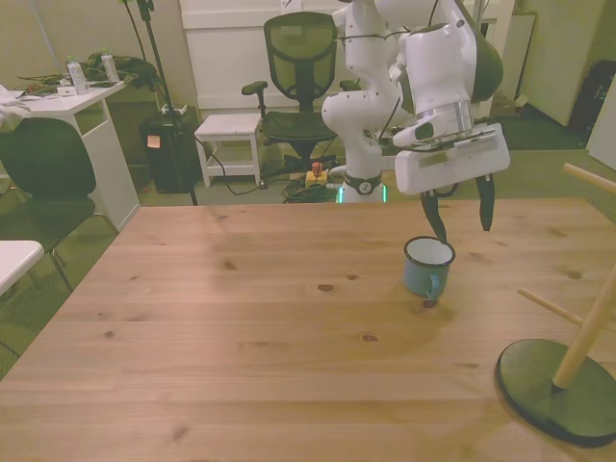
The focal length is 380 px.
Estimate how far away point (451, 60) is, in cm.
58.7
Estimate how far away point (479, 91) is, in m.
0.67
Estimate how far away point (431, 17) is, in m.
0.75
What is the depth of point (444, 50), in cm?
58.5
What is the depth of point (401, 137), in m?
0.61
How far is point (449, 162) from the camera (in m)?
0.63
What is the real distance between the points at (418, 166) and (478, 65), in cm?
21.5
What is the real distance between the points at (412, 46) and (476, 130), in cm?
17.3
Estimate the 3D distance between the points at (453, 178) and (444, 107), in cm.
11.7
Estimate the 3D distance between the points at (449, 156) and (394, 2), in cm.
35.2
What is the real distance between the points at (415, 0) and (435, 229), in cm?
44.8
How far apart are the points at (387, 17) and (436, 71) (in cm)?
27.7
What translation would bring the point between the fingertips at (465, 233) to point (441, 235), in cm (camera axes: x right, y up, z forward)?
-4.8, -0.3, -1.6
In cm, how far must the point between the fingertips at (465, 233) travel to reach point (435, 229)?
5.5
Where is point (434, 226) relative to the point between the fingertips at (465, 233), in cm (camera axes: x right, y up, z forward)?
-5.6, 1.2, -0.7
